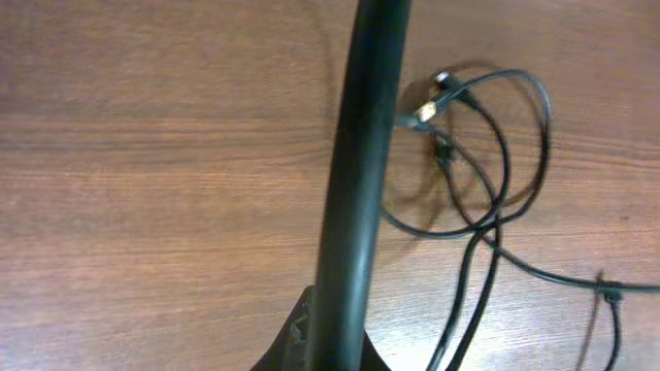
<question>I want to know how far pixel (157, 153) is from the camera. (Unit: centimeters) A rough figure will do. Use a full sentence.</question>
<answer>From the viewpoint of this photo, pixel (157, 153) is 23 cm away.</answer>
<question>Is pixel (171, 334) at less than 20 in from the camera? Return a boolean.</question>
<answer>true</answer>
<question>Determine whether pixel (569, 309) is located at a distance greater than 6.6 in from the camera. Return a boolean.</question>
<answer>true</answer>
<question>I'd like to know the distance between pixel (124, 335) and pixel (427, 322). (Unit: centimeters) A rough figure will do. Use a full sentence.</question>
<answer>The estimated distance from pixel (427, 322) to pixel (124, 335) is 23 cm.</answer>
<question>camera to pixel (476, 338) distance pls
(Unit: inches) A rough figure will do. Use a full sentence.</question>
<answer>The distance between the lens and pixel (476, 338) is 12 in.</answer>
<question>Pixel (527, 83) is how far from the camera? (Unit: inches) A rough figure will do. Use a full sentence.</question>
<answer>The z-distance from the camera to pixel (527, 83) is 13 in.</answer>
